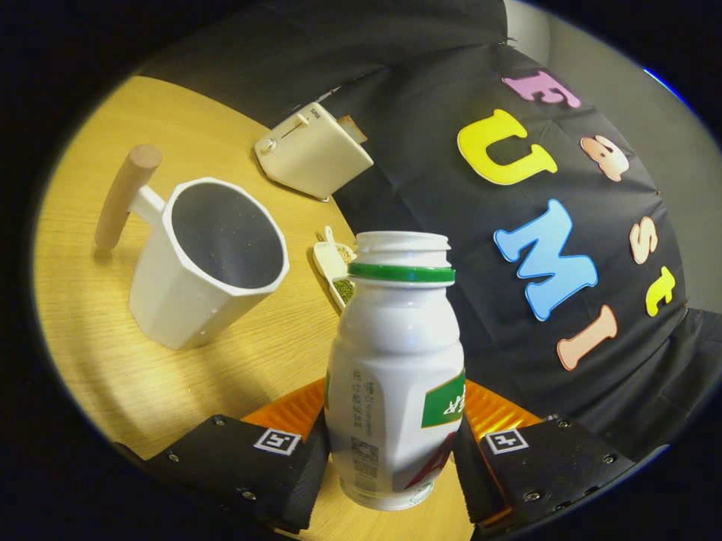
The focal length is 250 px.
(1) Check whether the distance from the camera to the point at (485, 237) exceeds 20 in. (Y/N)
Solution: Y
(2) Okay, the point at (461, 409) versus the point at (474, 154): which one's closer to the camera?
Solution: point at (461, 409)
(3) Estimate how far from the lens the point at (244, 386) is. Measure in inches. Digits only.
Solution: 6.0
